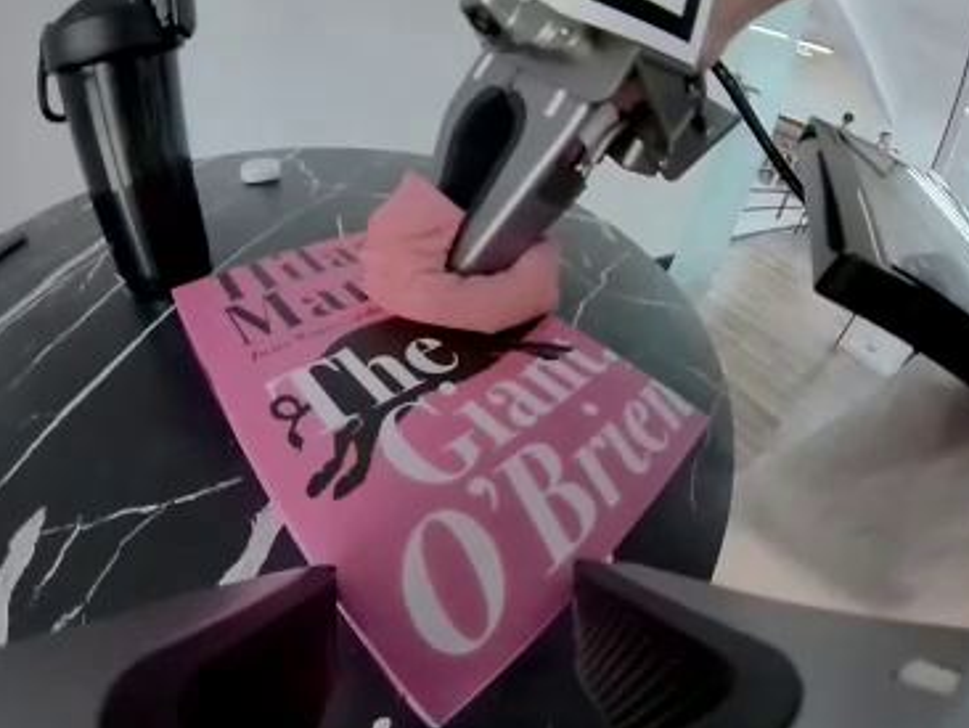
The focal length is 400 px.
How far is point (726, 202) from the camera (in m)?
1.410
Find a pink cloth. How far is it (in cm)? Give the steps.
Location: (409, 281)
Edge pixels: (368, 225), (543, 313)
Size in pixels = √((543 − 368)² + (313 − 225)²) = 196 px
Physical size ≈ 9.6 cm
Depth = focal length × physical size / size in pixels = 400 × 9.6 / 196 = 19.6 cm
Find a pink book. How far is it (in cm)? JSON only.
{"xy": [448, 469], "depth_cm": 13.2}
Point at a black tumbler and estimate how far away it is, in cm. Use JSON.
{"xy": [138, 210], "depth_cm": 20.5}
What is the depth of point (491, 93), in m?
0.170
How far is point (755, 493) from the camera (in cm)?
103.0
